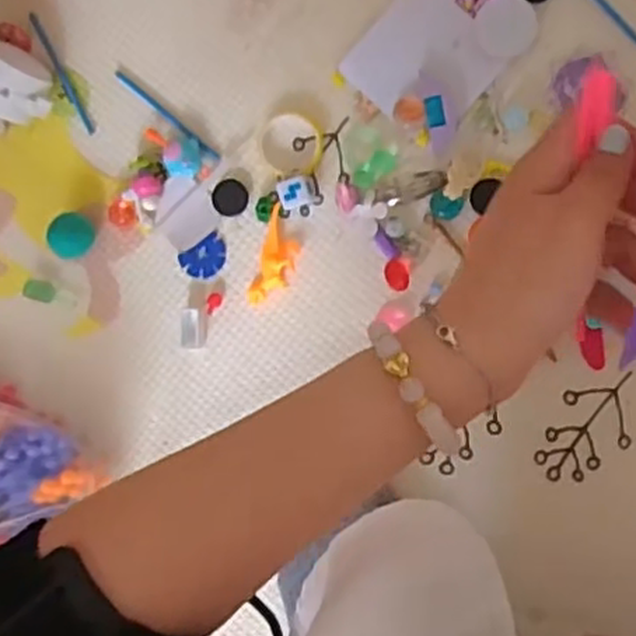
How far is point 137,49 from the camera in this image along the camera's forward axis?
46.4 centimetres

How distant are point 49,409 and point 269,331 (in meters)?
0.146

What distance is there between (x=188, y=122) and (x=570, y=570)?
0.332 metres

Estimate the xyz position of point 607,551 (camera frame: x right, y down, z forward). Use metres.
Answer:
(0.161, 0.129, 0.443)

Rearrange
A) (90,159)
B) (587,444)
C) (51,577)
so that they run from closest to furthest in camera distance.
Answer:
(51,577) → (587,444) → (90,159)

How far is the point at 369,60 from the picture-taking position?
42.6 centimetres

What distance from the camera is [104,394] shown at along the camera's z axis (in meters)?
0.506

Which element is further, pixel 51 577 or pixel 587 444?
pixel 587 444

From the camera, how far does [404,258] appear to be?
0.440 m

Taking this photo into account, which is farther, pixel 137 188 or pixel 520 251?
pixel 137 188

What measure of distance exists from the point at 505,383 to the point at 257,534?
3.76 inches

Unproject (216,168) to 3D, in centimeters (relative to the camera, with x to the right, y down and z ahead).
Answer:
(-5.7, -8.6, 46.0)

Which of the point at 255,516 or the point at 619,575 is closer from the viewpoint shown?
the point at 255,516

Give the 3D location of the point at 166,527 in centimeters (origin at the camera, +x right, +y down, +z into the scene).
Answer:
(-4.6, 6.4, 26.6)

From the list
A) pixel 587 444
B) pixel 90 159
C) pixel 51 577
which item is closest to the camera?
pixel 51 577

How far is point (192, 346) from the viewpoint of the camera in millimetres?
476

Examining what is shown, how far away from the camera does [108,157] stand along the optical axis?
476 mm

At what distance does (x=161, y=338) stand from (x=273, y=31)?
190mm

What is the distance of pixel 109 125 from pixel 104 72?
3.1 centimetres

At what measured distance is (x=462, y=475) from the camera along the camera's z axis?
0.456m

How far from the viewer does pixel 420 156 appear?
16.95 inches

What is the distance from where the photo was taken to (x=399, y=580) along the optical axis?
11.84 inches

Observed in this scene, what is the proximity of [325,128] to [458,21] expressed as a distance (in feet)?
0.307
